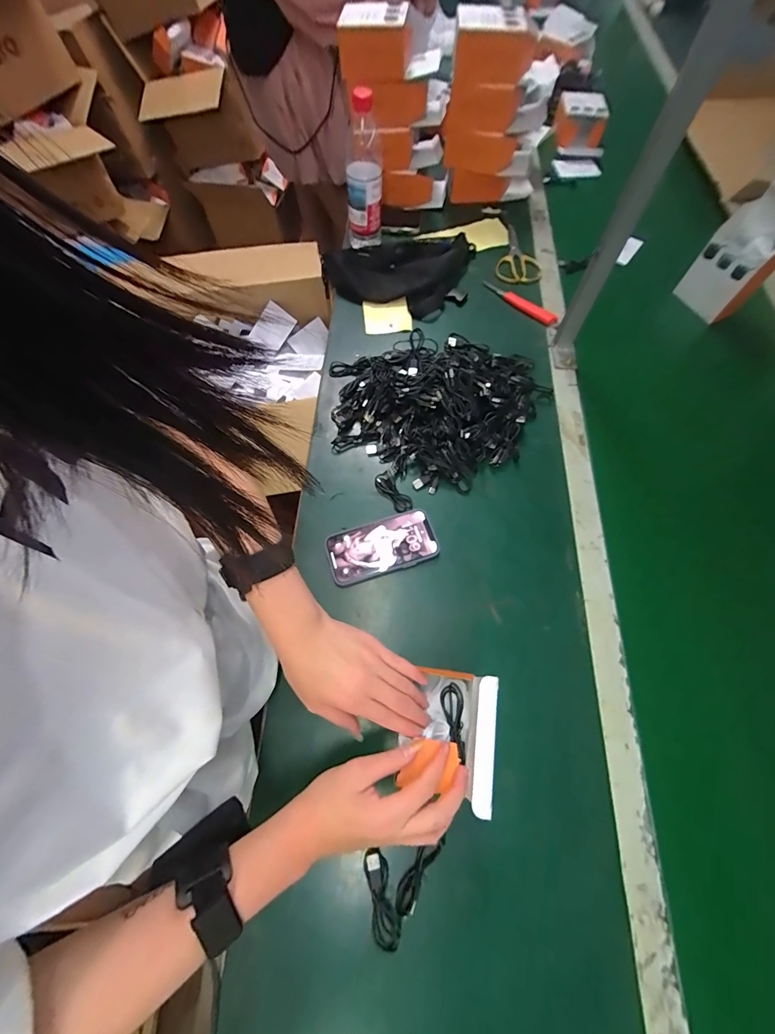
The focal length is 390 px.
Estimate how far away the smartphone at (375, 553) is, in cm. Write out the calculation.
Edges: (329, 563), (432, 531)
True span parallel to the image plane ≈ 15.0 cm
Span in pixels = sqrt((432 - 329)^2 + (563 - 531)^2) = 108 px
Distance from the camera = focal length * true span / span in pixels = 390 * 15.0 / 108 = 54.2 cm
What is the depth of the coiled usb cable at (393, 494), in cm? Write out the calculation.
Edges: (379, 474), (406, 511)
True span parallel to the image plane ≈ 6.8 cm
Span in pixels = sqrt((406 - 379)^2 + (511 - 474)^2) = 46 px
Distance from the camera = focal length * true span / span in pixels = 390 * 6.8 / 46 = 57.7 cm
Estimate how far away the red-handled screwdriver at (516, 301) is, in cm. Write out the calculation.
Edges: (483, 283), (556, 324)
True span parallel to the image plane ≈ 15.8 cm
Span in pixels = sqrt((556 - 483)^2 + (324 - 283)^2) = 84 px
Distance from the camera = focal length * true span / span in pixels = 390 * 15.8 / 84 = 73.4 cm
